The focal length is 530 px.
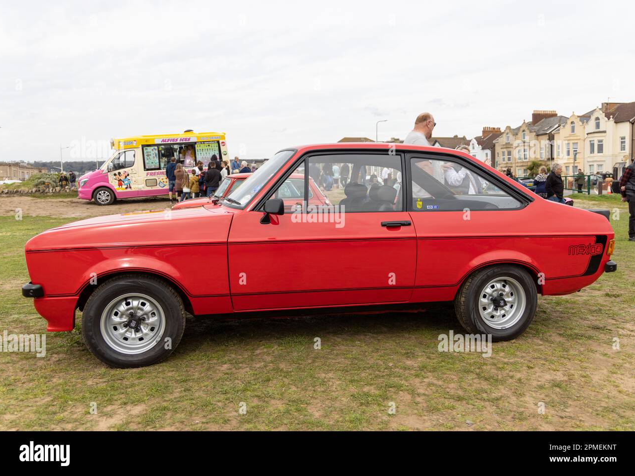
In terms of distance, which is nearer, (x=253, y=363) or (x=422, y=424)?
(x=422, y=424)

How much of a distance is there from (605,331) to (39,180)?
1381 inches

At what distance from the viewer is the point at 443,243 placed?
4.60 metres

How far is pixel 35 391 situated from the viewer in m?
3.86

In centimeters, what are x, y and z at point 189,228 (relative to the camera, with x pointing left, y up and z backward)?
(102, 8, -426)

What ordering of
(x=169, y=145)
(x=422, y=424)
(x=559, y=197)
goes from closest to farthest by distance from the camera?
(x=422, y=424) < (x=559, y=197) < (x=169, y=145)

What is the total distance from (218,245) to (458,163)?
2.28 metres

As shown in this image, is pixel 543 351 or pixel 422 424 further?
pixel 543 351

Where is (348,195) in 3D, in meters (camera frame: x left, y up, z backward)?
(-0.27, 0.37, -4.62)

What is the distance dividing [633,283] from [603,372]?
12.2 ft

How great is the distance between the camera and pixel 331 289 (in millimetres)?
4484

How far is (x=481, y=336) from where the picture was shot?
476cm

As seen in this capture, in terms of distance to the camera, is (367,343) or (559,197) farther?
(559,197)

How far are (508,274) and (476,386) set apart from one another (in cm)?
128

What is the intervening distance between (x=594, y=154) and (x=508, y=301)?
64.6m

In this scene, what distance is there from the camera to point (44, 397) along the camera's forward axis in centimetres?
376

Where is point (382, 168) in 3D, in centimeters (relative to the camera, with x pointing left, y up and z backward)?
(-57, 62, -472)

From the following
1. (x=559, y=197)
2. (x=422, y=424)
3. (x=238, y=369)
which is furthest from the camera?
(x=559, y=197)

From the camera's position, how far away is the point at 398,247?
4527 millimetres

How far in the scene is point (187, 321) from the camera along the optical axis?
18.0ft

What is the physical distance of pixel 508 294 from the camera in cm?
484

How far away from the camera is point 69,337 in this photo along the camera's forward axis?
5112 mm

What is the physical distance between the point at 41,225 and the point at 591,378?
17.1 meters
